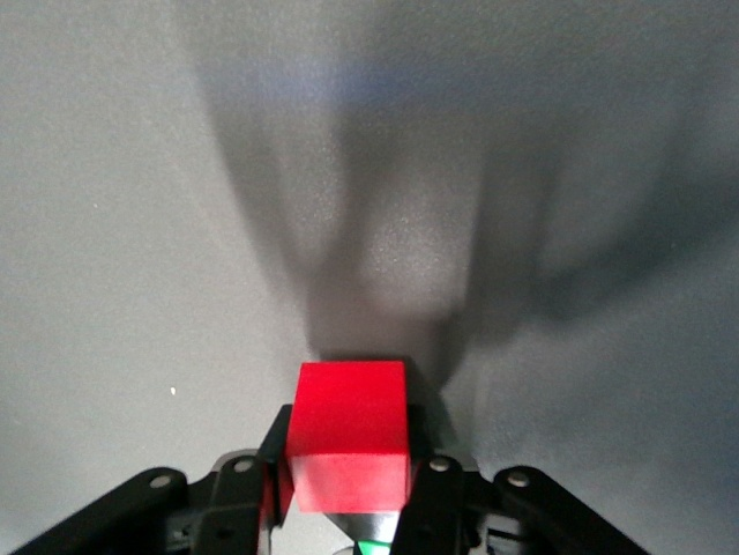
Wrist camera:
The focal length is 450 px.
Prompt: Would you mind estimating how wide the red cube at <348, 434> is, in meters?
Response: 0.034 meters

